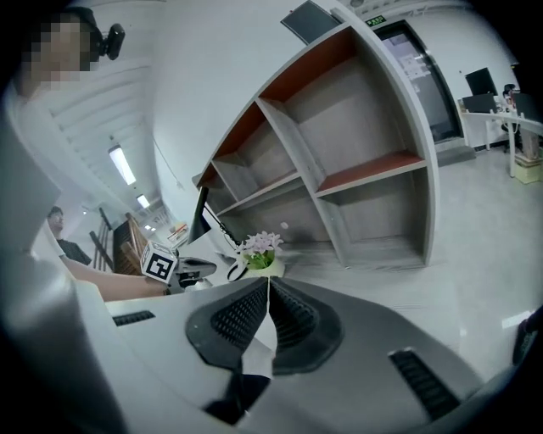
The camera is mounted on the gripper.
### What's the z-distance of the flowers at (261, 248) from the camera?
18.6 in.

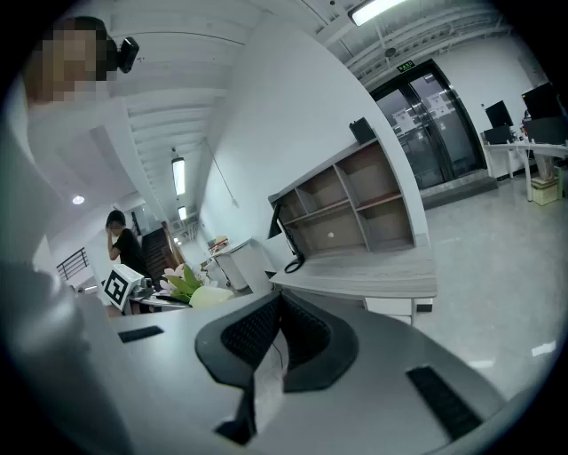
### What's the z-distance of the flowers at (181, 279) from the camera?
10.2 in.

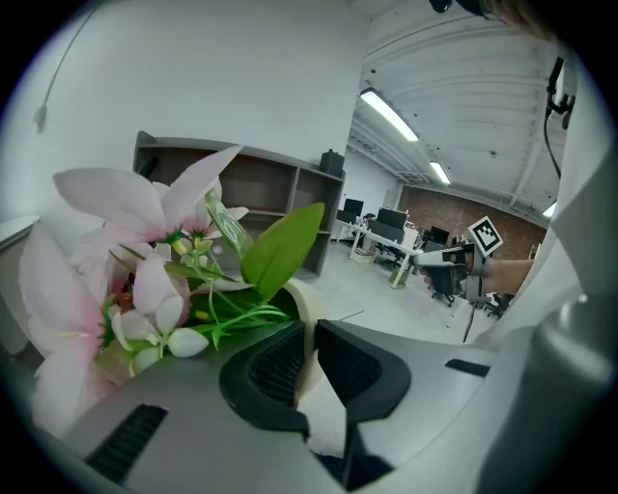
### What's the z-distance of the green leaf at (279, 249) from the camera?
4.0 in.

